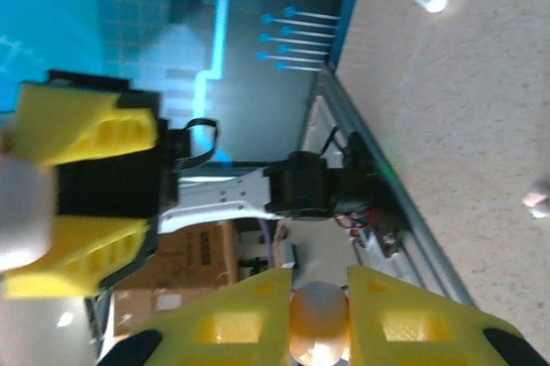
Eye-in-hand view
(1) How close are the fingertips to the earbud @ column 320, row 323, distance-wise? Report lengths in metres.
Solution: around 0.008 metres
